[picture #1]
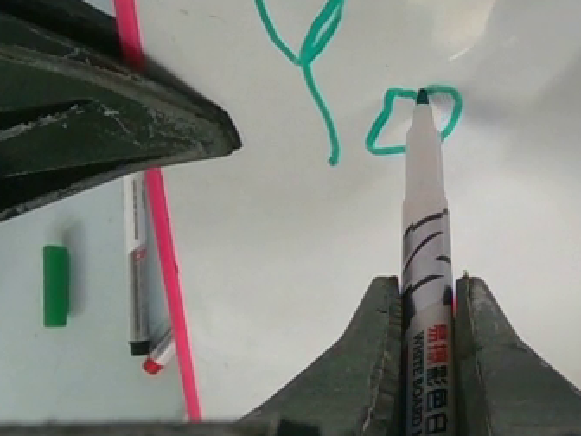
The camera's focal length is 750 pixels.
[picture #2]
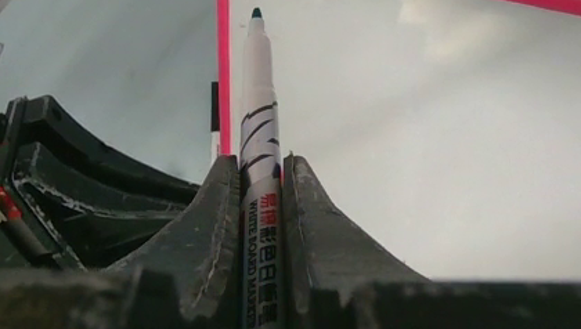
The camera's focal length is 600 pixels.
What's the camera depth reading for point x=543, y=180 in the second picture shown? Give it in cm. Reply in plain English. Maybe 25.1cm.
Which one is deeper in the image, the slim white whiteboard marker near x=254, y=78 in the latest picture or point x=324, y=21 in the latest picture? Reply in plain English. Probably point x=324, y=21 in the latest picture.
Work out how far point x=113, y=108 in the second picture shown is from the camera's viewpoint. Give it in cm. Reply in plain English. That's 51.3cm.
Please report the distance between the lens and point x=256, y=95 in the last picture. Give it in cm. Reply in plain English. Roughly 13.5cm.
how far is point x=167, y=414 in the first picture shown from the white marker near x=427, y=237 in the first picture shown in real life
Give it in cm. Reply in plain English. Just about 29.9cm.
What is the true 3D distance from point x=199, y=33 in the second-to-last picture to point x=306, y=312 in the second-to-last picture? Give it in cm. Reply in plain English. Roughly 10.6cm.
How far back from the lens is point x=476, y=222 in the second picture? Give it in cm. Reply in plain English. 28.0cm, roughly.
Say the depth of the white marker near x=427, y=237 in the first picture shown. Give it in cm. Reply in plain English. I'd estimate 13.5cm.
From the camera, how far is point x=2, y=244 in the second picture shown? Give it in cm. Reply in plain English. Roughly 26.5cm from the viewpoint.
